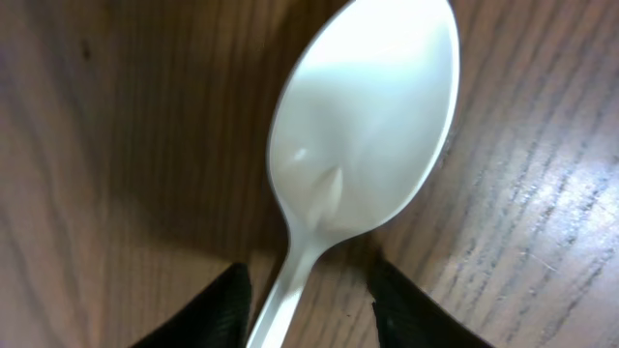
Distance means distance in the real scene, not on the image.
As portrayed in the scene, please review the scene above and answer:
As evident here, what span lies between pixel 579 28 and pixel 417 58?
0.033 metres

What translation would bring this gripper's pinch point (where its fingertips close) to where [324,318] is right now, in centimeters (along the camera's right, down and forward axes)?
(0.6, 1.5, 1.1)

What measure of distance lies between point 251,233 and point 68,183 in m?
0.068

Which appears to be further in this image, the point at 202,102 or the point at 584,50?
the point at 202,102

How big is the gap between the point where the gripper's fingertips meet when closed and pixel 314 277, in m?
0.007

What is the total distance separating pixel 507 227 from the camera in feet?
0.271

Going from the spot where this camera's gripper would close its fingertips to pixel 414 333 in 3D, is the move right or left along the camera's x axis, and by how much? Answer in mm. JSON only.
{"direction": "right", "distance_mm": 21}

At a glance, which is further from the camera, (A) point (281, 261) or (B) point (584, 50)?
(A) point (281, 261)

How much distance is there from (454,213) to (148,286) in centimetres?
11.0

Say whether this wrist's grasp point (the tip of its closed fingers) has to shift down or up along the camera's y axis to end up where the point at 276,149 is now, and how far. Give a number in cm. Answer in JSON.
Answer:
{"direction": "up", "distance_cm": 4.1}

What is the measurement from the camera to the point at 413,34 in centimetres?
6.9

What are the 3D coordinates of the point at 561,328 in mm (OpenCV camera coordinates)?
(74, 45, 90)

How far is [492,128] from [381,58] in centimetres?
3.2

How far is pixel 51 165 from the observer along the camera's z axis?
10.6 centimetres

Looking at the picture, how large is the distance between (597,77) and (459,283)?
6.1 centimetres

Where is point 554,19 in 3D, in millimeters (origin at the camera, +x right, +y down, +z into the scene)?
(52, -32, 65)

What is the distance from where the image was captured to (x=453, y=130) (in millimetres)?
77

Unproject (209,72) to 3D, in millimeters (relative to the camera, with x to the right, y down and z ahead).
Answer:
(-26, -27, 84)

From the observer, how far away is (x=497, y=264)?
0.285 ft

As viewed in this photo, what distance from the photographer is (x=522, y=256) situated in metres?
0.085

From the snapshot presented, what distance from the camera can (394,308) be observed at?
0.073 m

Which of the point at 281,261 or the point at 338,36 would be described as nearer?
the point at 338,36

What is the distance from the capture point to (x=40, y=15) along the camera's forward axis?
3.47 inches

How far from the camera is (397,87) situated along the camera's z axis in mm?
74

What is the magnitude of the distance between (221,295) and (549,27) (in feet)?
0.306
